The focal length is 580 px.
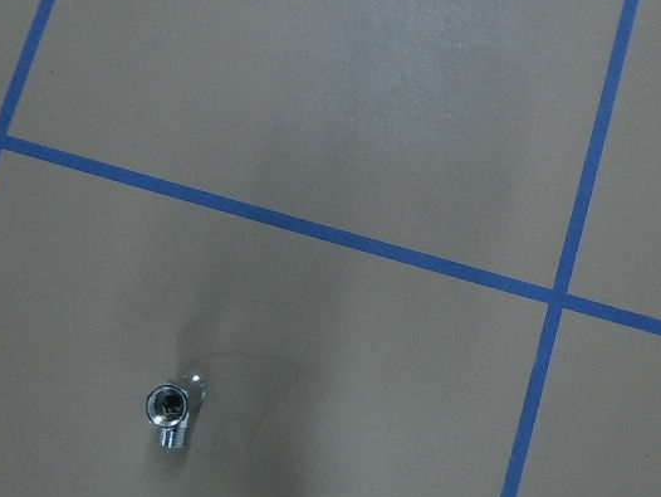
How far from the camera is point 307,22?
1.352 ft

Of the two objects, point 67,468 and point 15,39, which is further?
point 15,39

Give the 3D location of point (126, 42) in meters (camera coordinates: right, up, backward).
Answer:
(-0.145, 0.147, -0.411)

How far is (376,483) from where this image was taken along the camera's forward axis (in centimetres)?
38.4

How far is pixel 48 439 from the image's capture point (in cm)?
38.6

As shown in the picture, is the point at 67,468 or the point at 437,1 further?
the point at 437,1

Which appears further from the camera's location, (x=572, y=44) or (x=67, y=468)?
(x=572, y=44)

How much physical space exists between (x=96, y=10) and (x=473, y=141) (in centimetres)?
28.4

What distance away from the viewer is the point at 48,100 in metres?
0.41

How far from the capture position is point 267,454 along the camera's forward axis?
0.39 meters

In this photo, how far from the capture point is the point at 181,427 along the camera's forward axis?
0.35 meters

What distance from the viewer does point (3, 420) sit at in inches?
15.26

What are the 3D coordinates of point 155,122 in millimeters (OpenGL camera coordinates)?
(-123, 88, -406)

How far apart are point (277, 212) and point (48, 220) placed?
0.16m

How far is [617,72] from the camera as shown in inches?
16.10

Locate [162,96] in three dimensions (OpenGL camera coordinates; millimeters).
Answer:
(-118, 107, -407)

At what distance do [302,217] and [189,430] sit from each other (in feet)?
0.53

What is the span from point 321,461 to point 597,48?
0.35 metres

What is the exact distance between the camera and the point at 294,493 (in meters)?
0.38

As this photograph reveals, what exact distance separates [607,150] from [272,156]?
0.23 meters

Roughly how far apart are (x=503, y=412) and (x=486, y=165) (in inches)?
6.60
